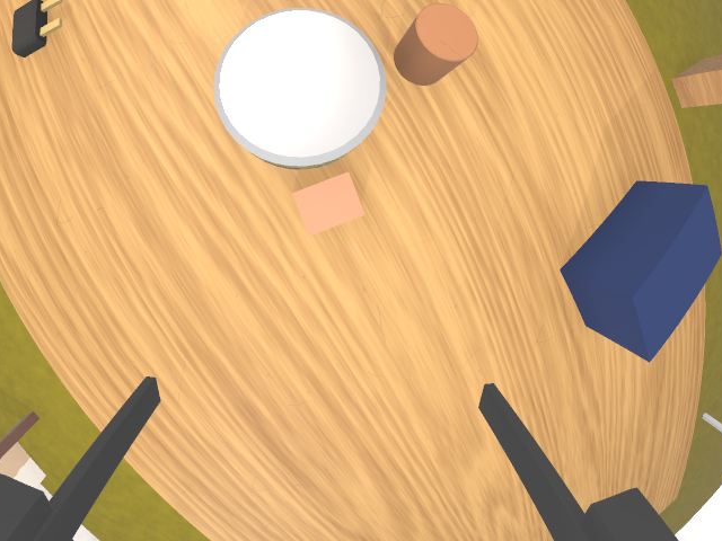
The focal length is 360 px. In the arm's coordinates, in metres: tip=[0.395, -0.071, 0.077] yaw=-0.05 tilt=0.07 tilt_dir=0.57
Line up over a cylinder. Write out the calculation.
Cylinder: pixel (434, 44)
Going straight down, the gripper lands at: (311, 293)
Offset right in the picture ≈ 0.055 m
Offset up in the picture ≈ 0.133 m
Picture right, in the arm's axes = (cos(yaw), sin(yaw)) = (cos(-0.05), sin(-0.05)) = (0.999, -0.050)
Picture up, in the arm's axes = (-sin(yaw), cos(yaw)) = (0.050, 0.999)
Move = offset right * picture right + offset up * picture up = 0.055 * (0.999, -0.050) + 0.133 * (0.050, 0.999) = (0.062, 0.130) m
Target = tip + move = (0.395, -0.071) + (0.062, 0.130) = (0.457, 0.059) m
Length of the move = sqrt(0.062^2 + 0.130^2) = 0.144 m
Lined up before the move (within 0.02 m)? 0.144 >= 0.02, so no
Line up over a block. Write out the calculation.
Block: pixel (328, 203)
Going straight down, the gripper lands at: (311, 293)
Offset right in the picture ≈ 0.008 m
Offset up in the picture ≈ 0.053 m
Picture right, in the arm's axes = (cos(yaw), sin(yaw)) = (cos(-0.05), sin(-0.05)) = (0.999, -0.050)
Picture up, in the arm's axes = (-sin(yaw), cos(yaw)) = (0.050, 0.999)
Move = offset right * picture right + offset up * picture up = 0.008 * (0.999, -0.050) + 0.053 * (0.050, 0.999) = (0.011, 0.053) m
Target = tip + move = (0.395, -0.071) + (0.011, 0.053) = (0.406, -0.018) m
Length of the move = sqrt(0.011^2 + 0.053^2) = 0.054 m
Lined up before the move (within 0.02 m)? 0.054 >= 0.02, so no
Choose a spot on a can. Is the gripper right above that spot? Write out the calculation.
Can: pixel (299, 87)
Going straight down, the gripper lands at: (311, 293)
Offset right in the picture ≈ -0.007 m
Offset up in the picture ≈ 0.110 m
Picture right, in the arm's axes = (cos(yaw), sin(yaw)) = (cos(-0.05), sin(-0.05)) = (0.999, -0.050)
Picture up, in the arm's axes = (-sin(yaw), cos(yaw)) = (0.050, 0.999)
Move = offset right * picture right + offset up * picture up = -0.007 * (0.999, -0.050) + 0.110 * (0.050, 0.999) = (-0.001, 0.110) m
Target = tip + move = (0.395, -0.071) + (-0.001, 0.110) = (0.394, 0.039) m
Length of the move = sqrt((-0.001)^2 + 0.110^2) = 0.110 m
Lined up (within 0.02 m)? 0.110 >= 0.02, so no
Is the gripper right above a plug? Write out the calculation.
Plug: pixel (33, 26)
Going straight down, the gripper lands at: (311, 293)
Offset right in the picture ≈ -0.188 m
Offset up in the picture ≈ 0.184 m
Picture right, in the arm's axes = (cos(yaw), sin(yaw)) = (cos(-0.05), sin(-0.05)) = (0.999, -0.050)
Picture up, in the arm's axes = (-sin(yaw), cos(yaw)) = (0.050, 0.999)
Move = offset right * picture right + offset up * picture up = -0.188 * (0.999, -0.050) + 0.184 * (0.050, 0.999) = (-0.179, 0.193) m
Target = tip + move = (0.395, -0.071) + (-0.179, 0.193) = (0.216, 0.122) m
Length of the move = sqrt((-0.179)^2 + 0.193^2) = 0.263 m
Lined up (within 0.02 m)? 0.263 >= 0.02, so no
